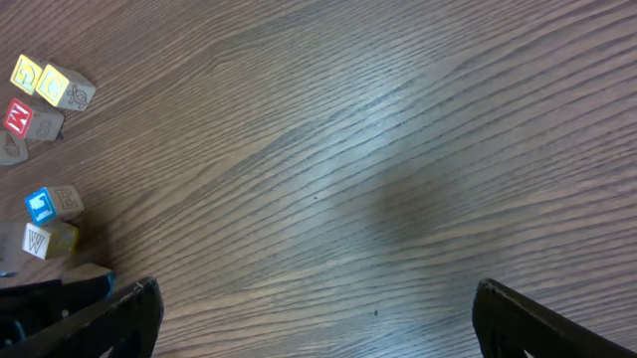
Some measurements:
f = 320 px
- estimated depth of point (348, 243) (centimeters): 27.6
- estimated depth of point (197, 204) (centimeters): 30.6
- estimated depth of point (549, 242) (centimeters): 24.3
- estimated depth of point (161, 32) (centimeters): 30.4
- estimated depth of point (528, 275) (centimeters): 24.7
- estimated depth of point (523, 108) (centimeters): 24.2
